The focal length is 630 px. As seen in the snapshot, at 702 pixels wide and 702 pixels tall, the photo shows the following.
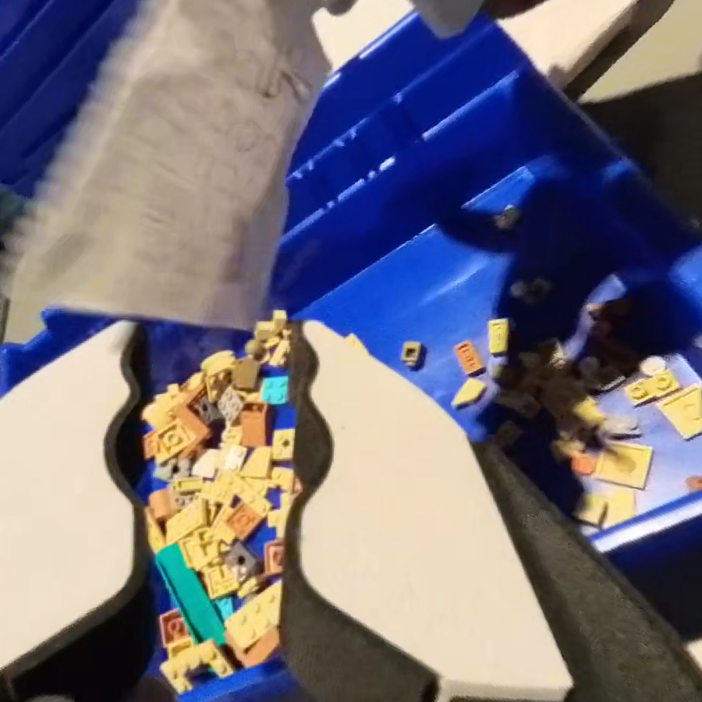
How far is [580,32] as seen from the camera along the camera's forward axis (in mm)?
332

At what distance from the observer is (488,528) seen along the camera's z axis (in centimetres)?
8.3

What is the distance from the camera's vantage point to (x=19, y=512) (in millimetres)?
72

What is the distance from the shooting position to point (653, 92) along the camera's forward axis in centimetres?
33.0

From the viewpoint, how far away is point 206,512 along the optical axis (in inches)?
12.70

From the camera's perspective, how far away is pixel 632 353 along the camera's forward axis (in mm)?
274

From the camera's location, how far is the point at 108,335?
0.112 m

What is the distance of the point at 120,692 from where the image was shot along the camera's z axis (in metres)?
0.069

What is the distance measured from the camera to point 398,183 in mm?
323
